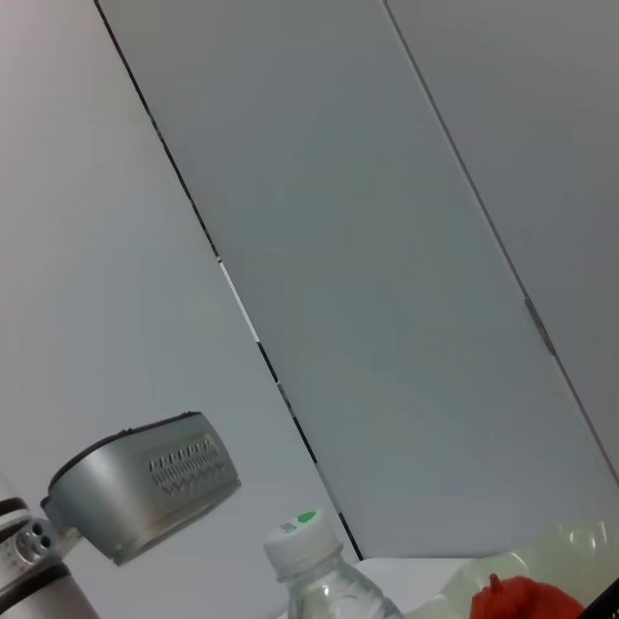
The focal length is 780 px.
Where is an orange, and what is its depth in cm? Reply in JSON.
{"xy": [525, 600], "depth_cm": 45.6}
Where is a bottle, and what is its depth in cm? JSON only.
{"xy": [301, 531], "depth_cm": 34.6}
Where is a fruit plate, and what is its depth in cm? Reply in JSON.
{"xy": [609, 534], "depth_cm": 52.7}
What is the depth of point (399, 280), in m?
0.693
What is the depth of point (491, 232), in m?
0.594
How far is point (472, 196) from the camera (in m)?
0.595
